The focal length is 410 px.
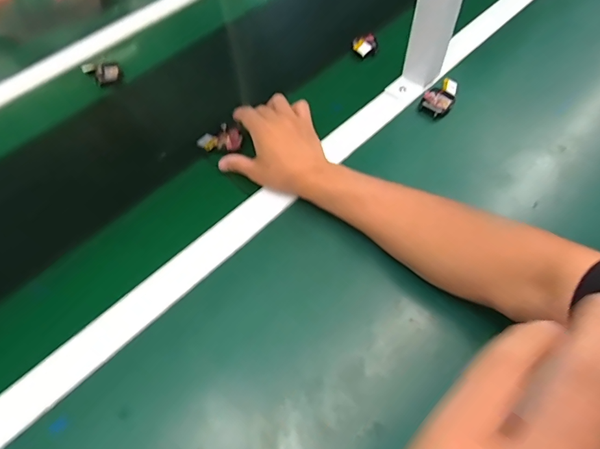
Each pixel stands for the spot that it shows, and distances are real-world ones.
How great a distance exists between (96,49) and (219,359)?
1.941 ft

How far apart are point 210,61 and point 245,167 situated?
2.666ft

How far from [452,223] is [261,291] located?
0.649ft

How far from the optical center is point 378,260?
42.6 cm

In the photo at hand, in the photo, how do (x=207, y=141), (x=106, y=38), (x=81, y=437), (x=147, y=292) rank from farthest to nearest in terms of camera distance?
1. (x=106, y=38)
2. (x=207, y=141)
3. (x=147, y=292)
4. (x=81, y=437)

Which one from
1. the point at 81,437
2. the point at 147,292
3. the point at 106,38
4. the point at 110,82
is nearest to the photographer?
the point at 81,437

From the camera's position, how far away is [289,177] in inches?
17.87

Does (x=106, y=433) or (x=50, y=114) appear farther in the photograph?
(x=50, y=114)

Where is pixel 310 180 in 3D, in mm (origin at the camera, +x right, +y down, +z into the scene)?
(12, -49, 443)

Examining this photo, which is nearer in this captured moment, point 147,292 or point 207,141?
point 147,292

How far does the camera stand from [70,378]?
1.228ft

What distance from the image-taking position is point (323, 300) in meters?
0.41

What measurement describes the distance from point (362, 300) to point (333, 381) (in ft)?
0.27

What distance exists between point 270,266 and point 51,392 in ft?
0.76

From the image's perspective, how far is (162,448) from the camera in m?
0.35

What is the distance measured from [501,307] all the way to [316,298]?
6.69 inches

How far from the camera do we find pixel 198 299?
1.373 ft

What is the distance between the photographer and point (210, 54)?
1.15 meters

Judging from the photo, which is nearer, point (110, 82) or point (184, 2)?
point (110, 82)

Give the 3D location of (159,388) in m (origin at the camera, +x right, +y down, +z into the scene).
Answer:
(-0.131, 0.153, 0.378)

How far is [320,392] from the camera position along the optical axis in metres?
0.37

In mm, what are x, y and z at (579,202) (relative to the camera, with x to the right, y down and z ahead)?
(329, -26, 478)

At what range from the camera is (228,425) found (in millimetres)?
363
